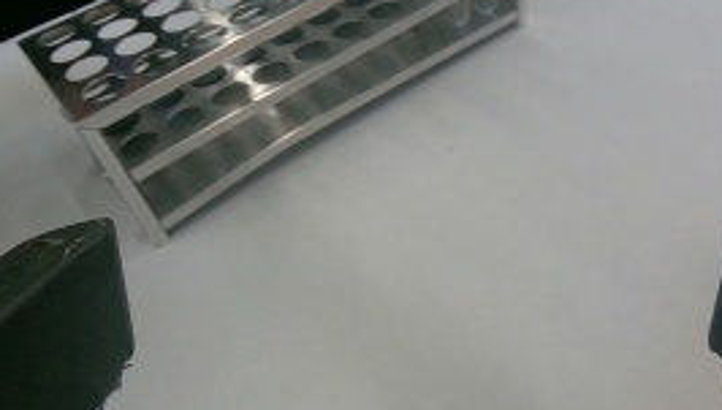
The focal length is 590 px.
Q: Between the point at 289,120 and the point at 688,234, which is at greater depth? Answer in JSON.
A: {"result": "point at 289,120"}
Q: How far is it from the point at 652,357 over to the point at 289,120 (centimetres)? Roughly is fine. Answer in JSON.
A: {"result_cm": 19}
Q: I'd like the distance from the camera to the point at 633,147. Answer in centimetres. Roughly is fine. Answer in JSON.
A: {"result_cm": 26}
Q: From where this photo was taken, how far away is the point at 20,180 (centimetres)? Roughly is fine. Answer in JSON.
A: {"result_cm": 34}
